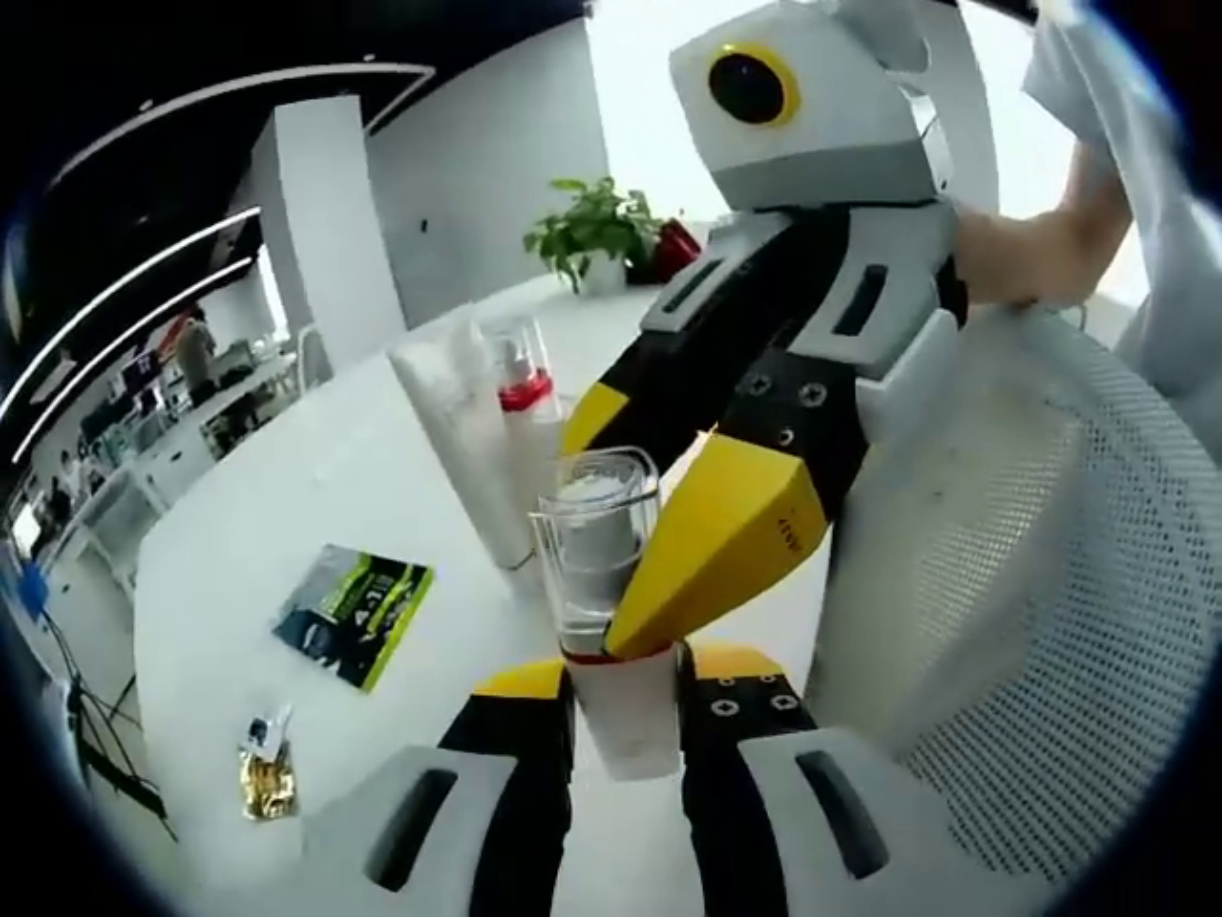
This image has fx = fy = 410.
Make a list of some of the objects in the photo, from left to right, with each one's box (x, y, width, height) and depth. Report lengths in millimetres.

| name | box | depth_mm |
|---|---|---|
| clear bottle | [483, 319, 82, 199] | 231 |
| green potted plant | [523, 178, 138, 116] | 924 |

